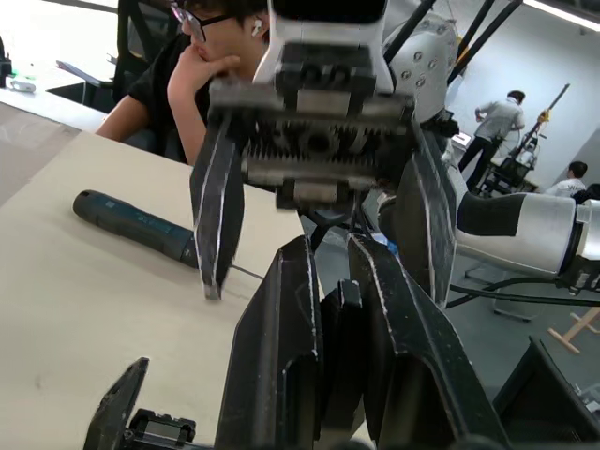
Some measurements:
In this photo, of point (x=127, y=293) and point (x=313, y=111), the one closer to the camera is point (x=313, y=111).
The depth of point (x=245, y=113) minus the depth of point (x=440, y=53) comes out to -9.2 cm.
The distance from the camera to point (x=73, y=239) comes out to 40.2 cm.
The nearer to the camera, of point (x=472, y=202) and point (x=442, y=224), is point (x=442, y=224).
